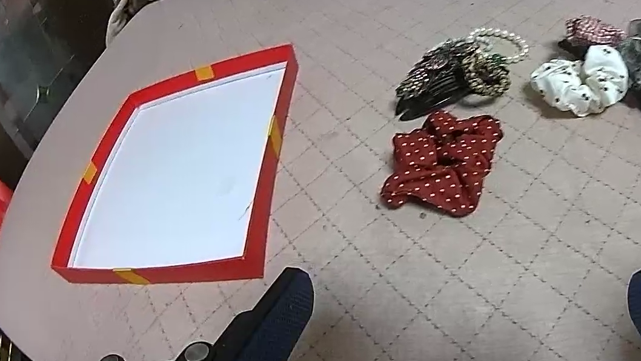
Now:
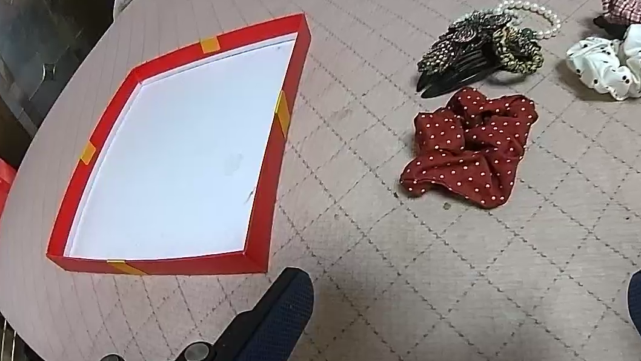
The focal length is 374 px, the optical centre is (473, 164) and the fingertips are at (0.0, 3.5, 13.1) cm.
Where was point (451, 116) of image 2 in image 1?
[425, 136]
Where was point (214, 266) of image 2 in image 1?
[215, 273]
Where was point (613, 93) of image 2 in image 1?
[574, 110]
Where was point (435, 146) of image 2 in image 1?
[411, 163]
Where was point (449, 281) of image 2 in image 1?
[425, 280]
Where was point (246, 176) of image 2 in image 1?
[242, 192]
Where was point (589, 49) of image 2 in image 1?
[552, 71]
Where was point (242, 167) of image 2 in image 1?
[237, 186]
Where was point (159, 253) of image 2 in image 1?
[162, 262]
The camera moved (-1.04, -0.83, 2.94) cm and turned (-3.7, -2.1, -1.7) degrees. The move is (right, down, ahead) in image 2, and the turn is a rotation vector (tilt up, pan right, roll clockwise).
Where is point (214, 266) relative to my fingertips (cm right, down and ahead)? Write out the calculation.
Match in image 1: (215, 273)
Lens distortion: significant, but it mostly cancels in the depth
Without the rotation = (215, 273) rotated by (3.7, 2.1, 1.7) degrees = (236, 238)
Disparity in y = 238 - 266 = -28 px
Pixels from centre = 238 - 164 = 74 px
Depth = (focal length * move down - pixels from centre * move ahead) / disparity = (374 * (-0.83) - 74 * 2.94) / (-28) = (-310.42 - 217.56) / (-28) = -527.98 / (-28) = 18.9 cm
Right of the camera ~ -16.4 cm
Down from the camera ~ 6.5 cm
From the fingertips = (right, down, depth) - fingertips = (-16.4, 6.5, 18.9) - (0.0, 3.5, 13.1) = (-16.4, 3.0, 5.8) cm
Would closing now pinch that exact spot? no
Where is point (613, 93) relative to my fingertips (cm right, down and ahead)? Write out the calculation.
Match in image 1: (574, 110)
Lens distortion: too large to triangulate
Depth by eye ~ 28.7 cm
Right of the camera ~ 11.5 cm
Down from the camera ~ -5.7 cm
From the fingertips = (right, down, depth) - fingertips = (11.5, -5.7, 28.7) - (0.0, 3.5, 13.1) = (11.5, -9.2, 15.6) cm
Would closing now pinch that exact spot? no
